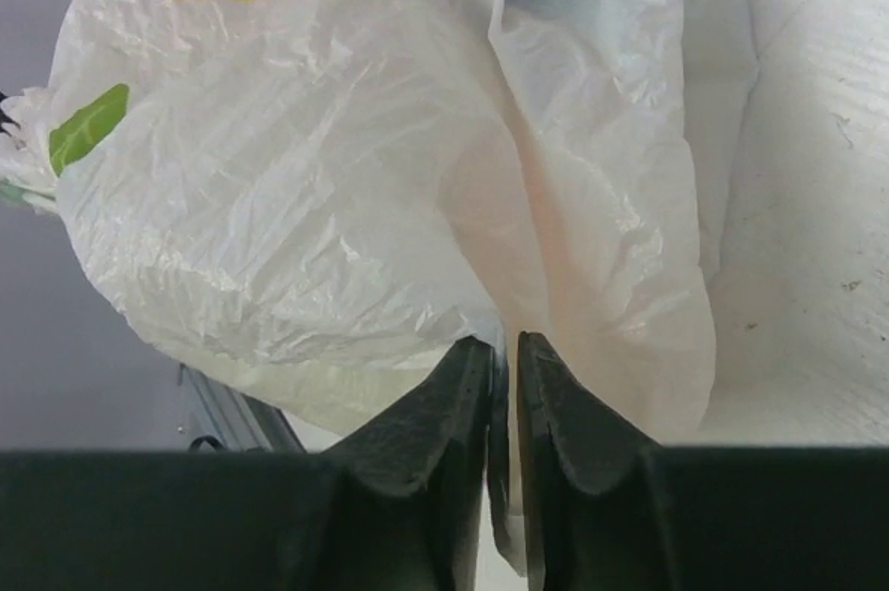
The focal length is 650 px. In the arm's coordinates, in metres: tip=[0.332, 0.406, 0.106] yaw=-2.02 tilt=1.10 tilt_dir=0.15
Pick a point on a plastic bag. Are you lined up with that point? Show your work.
Plastic bag: at (353, 152)
Where the gripper would land, going straight down: (721, 311)
Error right in the picture ≈ -0.015 m
Error up in the picture ≈ 0.042 m
Picture right, in the arm's axes = (cos(yaw), sin(yaw)) = (cos(-2.02), sin(-2.02)) = (-0.434, -0.901)
Picture up, in the arm's axes = (-sin(yaw), cos(yaw)) = (0.901, -0.434)
Move = error right · picture right + error up · picture up = -0.015 · (-0.434, -0.901) + 0.042 · (0.901, -0.434) = (0.044, -0.005) m
Target = tip + move = (0.332, 0.406) + (0.044, -0.005) = (0.376, 0.401) m
Length of the move = √(0.044² + (-0.005)²) = 0.044 m
Lined up (within 0.02 m)? 0.044 ≥ 0.02, so no
